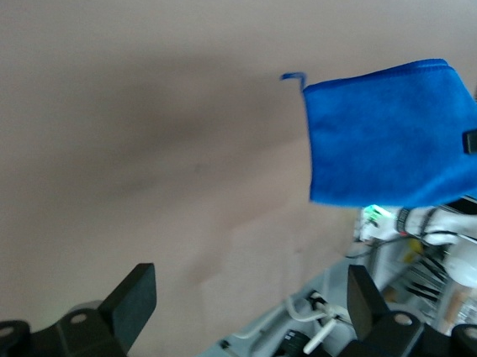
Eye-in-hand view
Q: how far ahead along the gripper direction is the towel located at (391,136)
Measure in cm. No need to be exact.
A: 26 cm
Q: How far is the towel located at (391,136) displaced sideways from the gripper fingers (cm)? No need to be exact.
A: Right 16 cm
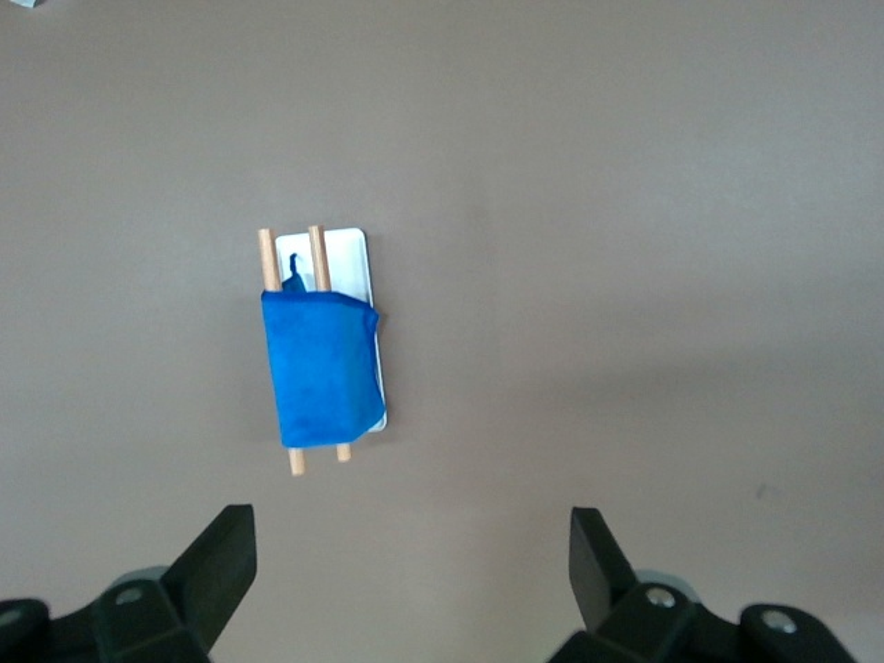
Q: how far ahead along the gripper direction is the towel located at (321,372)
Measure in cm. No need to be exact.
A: 37 cm
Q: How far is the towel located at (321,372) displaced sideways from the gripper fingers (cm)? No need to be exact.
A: Left 11 cm
